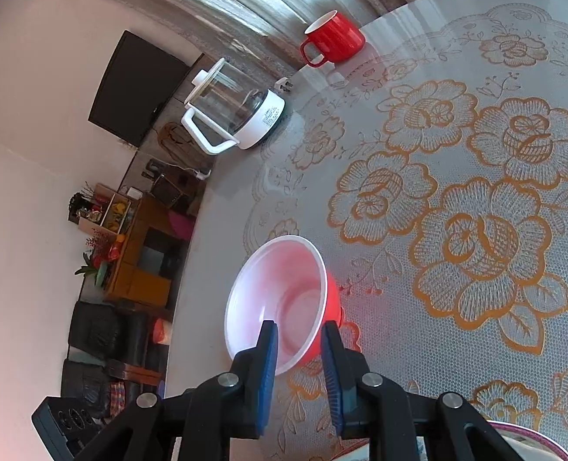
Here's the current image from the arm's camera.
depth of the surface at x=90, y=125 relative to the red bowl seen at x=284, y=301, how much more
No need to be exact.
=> 163 centimeters
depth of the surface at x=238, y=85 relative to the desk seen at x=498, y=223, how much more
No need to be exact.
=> 29 centimeters
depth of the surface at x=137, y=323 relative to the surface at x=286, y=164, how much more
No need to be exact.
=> 174 centimeters
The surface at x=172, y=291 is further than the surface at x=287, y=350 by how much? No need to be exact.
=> 236 centimeters
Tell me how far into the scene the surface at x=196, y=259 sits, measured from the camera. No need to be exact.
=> 49 centimeters
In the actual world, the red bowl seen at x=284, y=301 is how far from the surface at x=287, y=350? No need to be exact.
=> 5 centimeters
